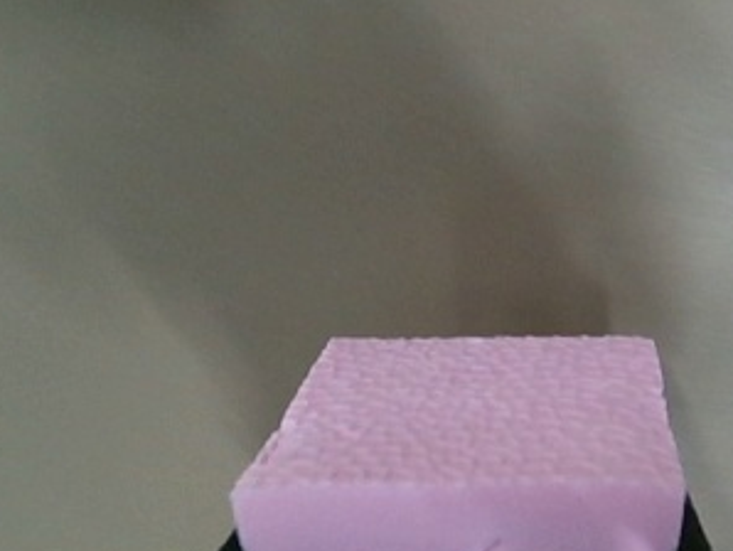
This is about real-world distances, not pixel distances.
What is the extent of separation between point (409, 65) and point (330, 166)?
26 mm

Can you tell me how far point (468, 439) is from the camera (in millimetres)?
139

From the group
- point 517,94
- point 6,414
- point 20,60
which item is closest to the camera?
point 517,94

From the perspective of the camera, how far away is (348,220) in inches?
7.81

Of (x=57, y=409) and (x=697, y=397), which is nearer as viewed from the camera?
(x=697, y=397)

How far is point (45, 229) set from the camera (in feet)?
0.702

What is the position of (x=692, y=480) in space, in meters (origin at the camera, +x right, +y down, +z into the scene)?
(0.068, 0.043, 0.196)

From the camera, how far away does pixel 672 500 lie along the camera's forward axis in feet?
0.397

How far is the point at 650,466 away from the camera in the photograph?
125 millimetres

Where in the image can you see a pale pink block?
(461,512)

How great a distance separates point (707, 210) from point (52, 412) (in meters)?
0.146

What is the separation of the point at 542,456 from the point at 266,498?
3.7 centimetres

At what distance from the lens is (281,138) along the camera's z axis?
0.197 meters

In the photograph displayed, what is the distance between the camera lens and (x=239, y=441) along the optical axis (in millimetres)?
217

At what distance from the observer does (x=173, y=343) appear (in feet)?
0.703

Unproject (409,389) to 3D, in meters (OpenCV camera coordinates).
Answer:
(0.008, 0.018, 0.161)

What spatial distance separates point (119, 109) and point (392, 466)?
106 mm
